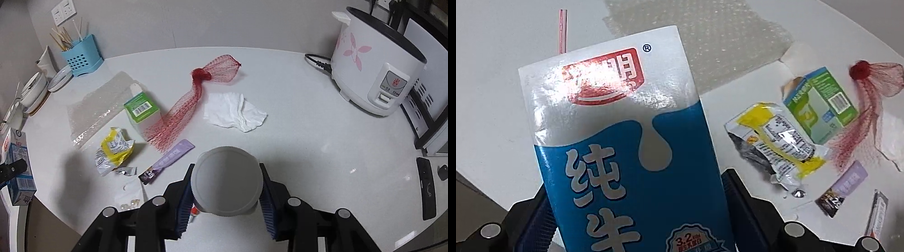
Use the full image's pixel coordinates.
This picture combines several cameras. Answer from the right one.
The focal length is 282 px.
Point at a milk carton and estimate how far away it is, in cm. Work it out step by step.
Location: (628, 174)
Edges: (548, 199), (715, 155)
Size in pixels = sqrt((715 - 548)^2 + (199 - 155)^2) = 173 px
True size ≈ 6.1 cm
Distance from the camera = focal length * true size / size in pixels = 282 * 6.1 / 173 = 9.9 cm
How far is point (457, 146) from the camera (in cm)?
25.8
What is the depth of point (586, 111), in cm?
9.7
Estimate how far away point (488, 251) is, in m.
0.06
